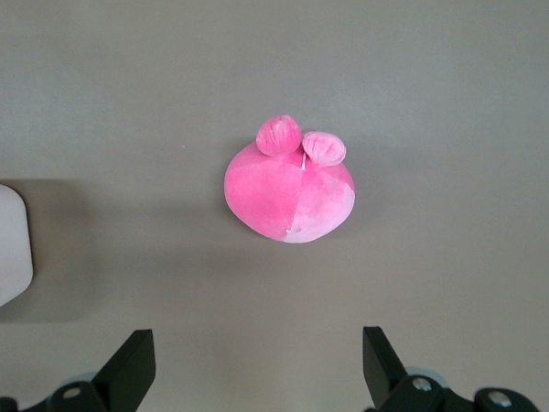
Input: From the camera's point of view, which is nearer: the point at (392, 241) or the point at (251, 221)?
Output: The point at (251, 221).
Input: Judging from the image, how far is the point at (251, 221) from the point at (92, 301)? Round it.
Output: Approx. 35 centimeters.
Input: need distance the point at (200, 89) to the point at (11, 321)
Round it.
Output: Approx. 54 centimeters.
Input: From the camera, how far is the point at (11, 321)? Round it.
Output: Approx. 65 centimeters.
Input: What depth does the camera see the point at (92, 301) at? Round it.
Output: Approx. 64 centimeters.
Input: Next, the distance between the point at (392, 241) and the point at (537, 167). Round it.
Output: Approx. 27 centimeters.
Input: Estimate the camera's range to the point at (531, 228). Round it.
Output: Approx. 59 centimeters.
